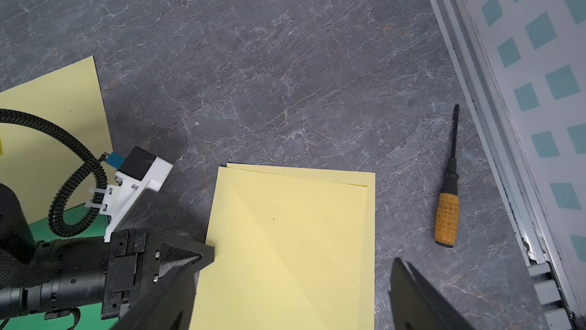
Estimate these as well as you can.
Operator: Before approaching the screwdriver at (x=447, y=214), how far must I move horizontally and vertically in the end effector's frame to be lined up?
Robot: right 7.2 inches / down 4.5 inches
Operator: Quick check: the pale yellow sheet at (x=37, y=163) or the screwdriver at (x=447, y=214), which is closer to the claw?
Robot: the screwdriver
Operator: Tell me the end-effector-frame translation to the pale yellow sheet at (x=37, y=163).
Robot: left 13.9 inches / down 3.9 inches / forward 9.5 inches
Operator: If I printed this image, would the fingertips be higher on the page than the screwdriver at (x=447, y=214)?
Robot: no
